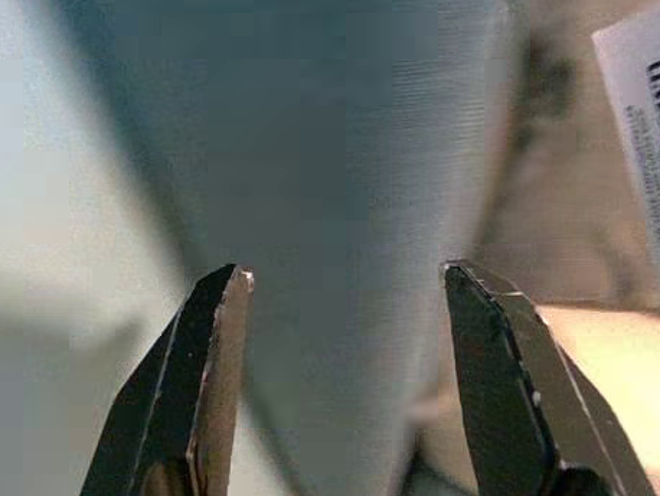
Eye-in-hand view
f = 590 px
If I'm looking through this camera, how far away is the surface at x=143, y=454 (centimeters)? Return JSON. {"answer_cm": 6.9}
Report the depth difference of the surface at x=608, y=261 with respect to the surface at x=97, y=493. I need it in centimeters. Return JSON. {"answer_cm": 36.4}
How far is the surface at x=556, y=453 from where the picture was taken (centimeters)? Return JSON. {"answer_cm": 7.0}
I want to know how far the surface at x=152, y=495 is from the surface at x=97, y=493. I need it in centimeters. Return JSON. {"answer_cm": 0.6}
